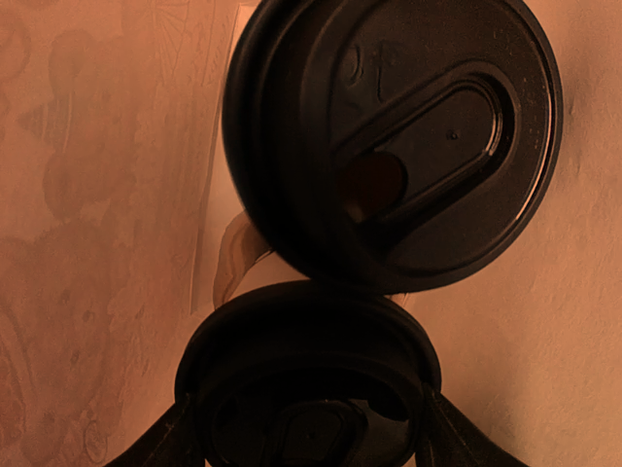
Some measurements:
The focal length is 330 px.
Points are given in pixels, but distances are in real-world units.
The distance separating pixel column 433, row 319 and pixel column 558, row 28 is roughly 19.0 centimetres.
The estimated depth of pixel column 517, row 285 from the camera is 16.1 centimetres.
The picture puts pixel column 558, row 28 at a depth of 12.1 centimetres.
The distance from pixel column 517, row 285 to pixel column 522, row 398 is 7.8 centimetres.
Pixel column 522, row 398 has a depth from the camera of 16.3 centimetres.
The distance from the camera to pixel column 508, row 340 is 16.6 centimetres.
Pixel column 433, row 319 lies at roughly 19.2 centimetres from the camera.
